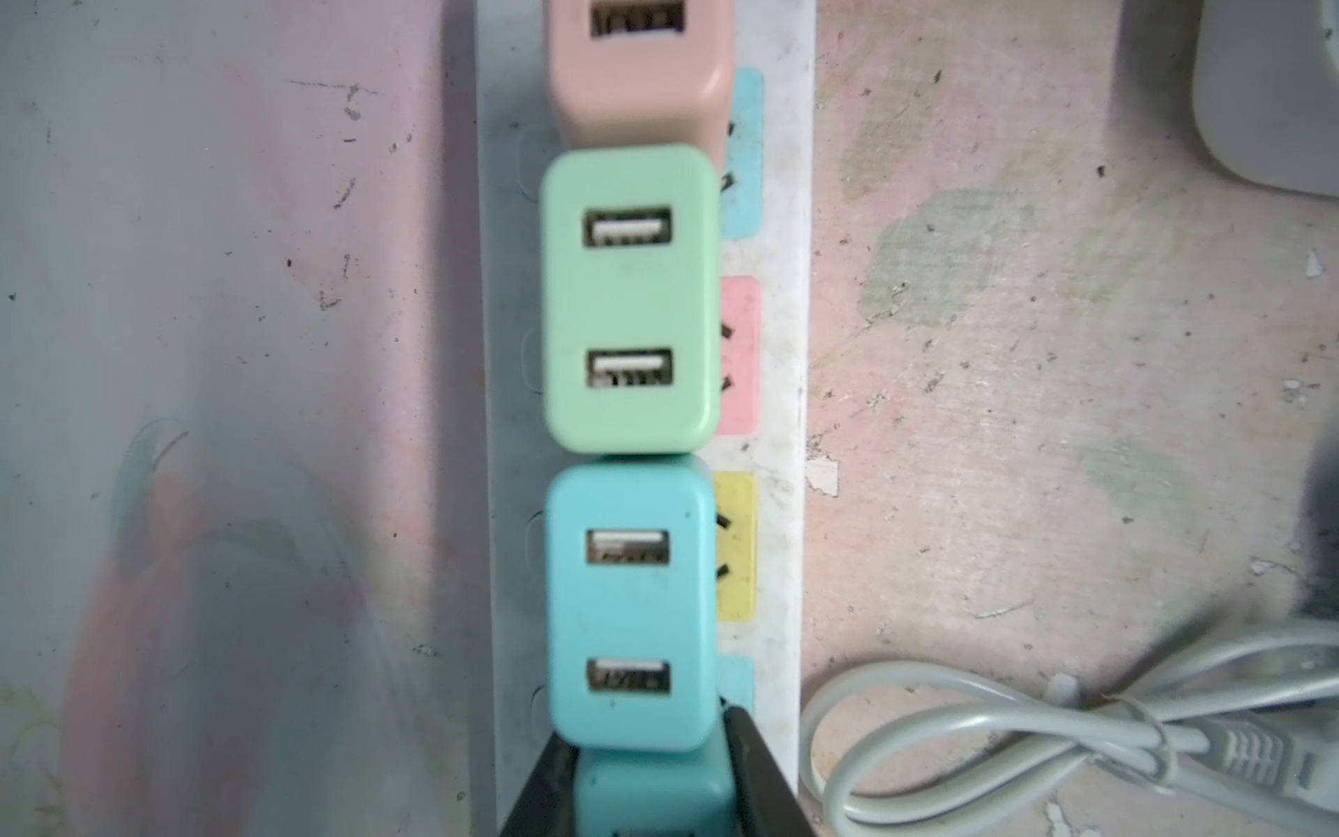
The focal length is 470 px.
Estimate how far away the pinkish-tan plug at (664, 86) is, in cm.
6.6
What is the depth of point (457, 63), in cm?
13.5
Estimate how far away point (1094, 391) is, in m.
0.130
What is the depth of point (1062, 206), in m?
0.127
